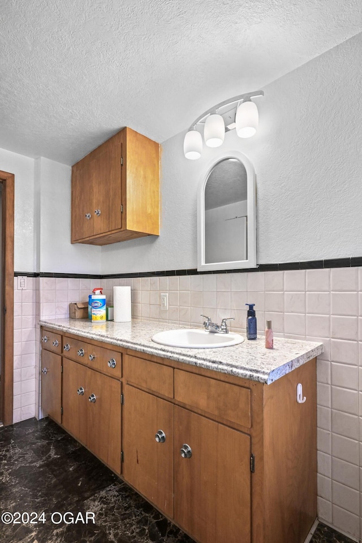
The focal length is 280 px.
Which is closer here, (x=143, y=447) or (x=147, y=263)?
(x=143, y=447)

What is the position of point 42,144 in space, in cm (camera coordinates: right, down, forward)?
(-110, -101, 224)

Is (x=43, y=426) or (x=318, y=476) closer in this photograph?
(x=318, y=476)

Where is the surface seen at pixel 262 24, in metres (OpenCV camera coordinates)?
(0.35, -1.07, 1.23)

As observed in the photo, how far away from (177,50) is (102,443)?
83.8 inches

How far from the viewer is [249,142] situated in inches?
65.2

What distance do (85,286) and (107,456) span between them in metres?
1.53

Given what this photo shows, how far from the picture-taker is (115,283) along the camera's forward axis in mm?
2641

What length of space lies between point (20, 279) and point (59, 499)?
1.61m

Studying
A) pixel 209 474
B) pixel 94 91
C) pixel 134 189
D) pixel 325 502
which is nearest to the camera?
pixel 209 474

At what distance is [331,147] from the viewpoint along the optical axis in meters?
1.35

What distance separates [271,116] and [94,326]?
172 cm

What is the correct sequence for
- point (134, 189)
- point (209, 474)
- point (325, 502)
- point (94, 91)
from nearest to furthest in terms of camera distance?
point (209, 474), point (325, 502), point (94, 91), point (134, 189)

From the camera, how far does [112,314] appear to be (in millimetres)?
2346

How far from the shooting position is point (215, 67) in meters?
1.46

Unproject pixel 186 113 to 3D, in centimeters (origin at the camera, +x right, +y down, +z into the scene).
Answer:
(3, -103, 184)

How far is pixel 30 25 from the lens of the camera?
1.23 m

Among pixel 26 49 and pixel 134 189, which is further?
pixel 134 189

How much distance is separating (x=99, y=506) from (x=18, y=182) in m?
2.40

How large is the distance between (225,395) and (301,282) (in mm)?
712

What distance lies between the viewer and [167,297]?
210 cm

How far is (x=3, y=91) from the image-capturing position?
1.63 m

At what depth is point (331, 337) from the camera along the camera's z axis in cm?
132
